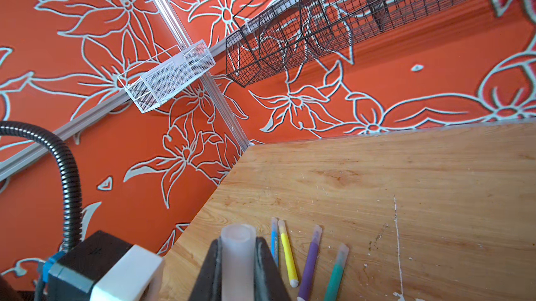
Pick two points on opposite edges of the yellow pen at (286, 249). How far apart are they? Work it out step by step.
Actual span: about 13.3 cm
Endpoints: (280, 219), (295, 287)
Apparent span = sqrt((295 - 280)^2 + (287 - 219)^2) = 70 px
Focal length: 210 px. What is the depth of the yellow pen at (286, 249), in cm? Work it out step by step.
Distance from the camera = focal length * actual span / apparent span = 210 * 13.3 / 70 = 39.9 cm
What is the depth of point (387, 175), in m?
0.443
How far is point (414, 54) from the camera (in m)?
0.451
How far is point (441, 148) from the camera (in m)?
0.427
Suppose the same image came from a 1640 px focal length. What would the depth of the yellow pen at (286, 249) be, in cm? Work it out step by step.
Distance from the camera = focal length * actual span / apparent span = 1640 * 13.3 / 70 = 311.6 cm
